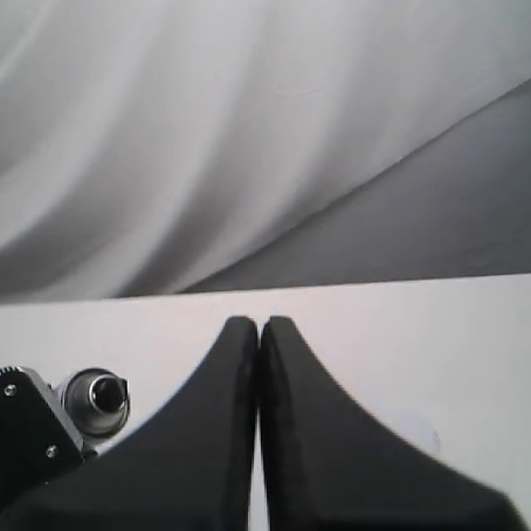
How far forward is the nozzle near (108, 397), measured from the fingertips along where the gripper points? Answer in a sentence.
=> Along the tool axis, the nozzle near (108, 397) sits beyond the tool tip by 27.3 cm.
How far to the side of the end effector does the nozzle near (108, 397) lie? Answer in a sentence.
=> Taken left-right from the claw, the nozzle near (108, 397) is located 10.8 cm left.
you need to point at the nozzle near (108, 397) - up or down in your camera picture? Answer in a sentence.
=> To point right at the nozzle near (108, 397), the image-frame shift for the gripper is down.
